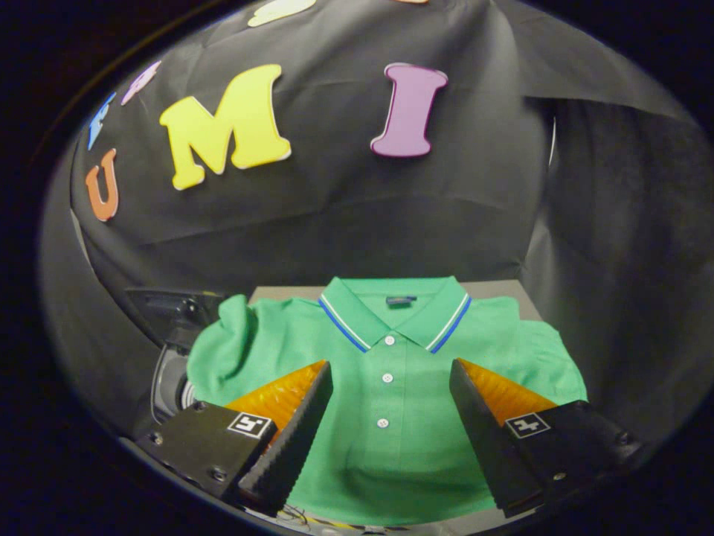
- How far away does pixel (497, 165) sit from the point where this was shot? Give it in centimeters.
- It's 43.4 centimeters away.
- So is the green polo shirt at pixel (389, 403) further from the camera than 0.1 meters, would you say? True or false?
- True
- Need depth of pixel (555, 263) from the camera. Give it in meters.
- Roughly 0.450 meters.
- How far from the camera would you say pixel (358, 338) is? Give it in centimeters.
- Its depth is about 19.9 centimeters.
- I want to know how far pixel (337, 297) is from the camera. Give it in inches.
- It's roughly 9.5 inches from the lens.
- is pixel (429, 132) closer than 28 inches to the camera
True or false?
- True
